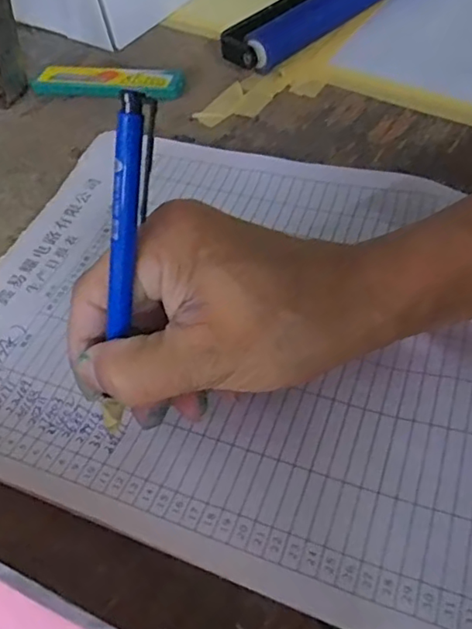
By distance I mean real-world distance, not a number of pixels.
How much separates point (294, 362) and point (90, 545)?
0.102m

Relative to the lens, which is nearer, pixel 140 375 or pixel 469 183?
pixel 140 375

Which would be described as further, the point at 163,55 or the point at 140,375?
the point at 163,55

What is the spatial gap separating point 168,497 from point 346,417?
7.7cm

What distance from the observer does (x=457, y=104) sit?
0.347 m

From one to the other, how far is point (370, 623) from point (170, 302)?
0.411ft

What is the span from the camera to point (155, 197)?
33.1 centimetres

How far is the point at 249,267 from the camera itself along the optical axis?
0.194 meters

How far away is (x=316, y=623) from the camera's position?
0.188 meters

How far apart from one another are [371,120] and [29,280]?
0.229 meters

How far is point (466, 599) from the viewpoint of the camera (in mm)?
184

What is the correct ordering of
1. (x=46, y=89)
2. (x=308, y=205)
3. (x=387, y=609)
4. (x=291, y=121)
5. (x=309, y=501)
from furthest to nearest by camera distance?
(x=46, y=89) → (x=291, y=121) → (x=308, y=205) → (x=309, y=501) → (x=387, y=609)

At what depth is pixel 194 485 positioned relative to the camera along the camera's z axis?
0.222 metres

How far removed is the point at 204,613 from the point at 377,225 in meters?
0.198

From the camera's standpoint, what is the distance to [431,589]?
188 mm

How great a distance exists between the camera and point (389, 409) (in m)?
0.231

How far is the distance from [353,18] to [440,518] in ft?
1.287

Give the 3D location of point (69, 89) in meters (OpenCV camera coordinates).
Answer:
(-0.120, -0.162, 0.400)

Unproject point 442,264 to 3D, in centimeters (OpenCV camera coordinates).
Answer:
(7.6, -1.8, 20.5)

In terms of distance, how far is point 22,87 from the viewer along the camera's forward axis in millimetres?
403

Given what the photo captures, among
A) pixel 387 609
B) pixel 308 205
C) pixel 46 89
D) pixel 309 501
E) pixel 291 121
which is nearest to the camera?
pixel 387 609

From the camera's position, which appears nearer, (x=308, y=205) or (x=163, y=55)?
(x=308, y=205)

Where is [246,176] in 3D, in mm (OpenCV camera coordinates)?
(6, -81, 326)
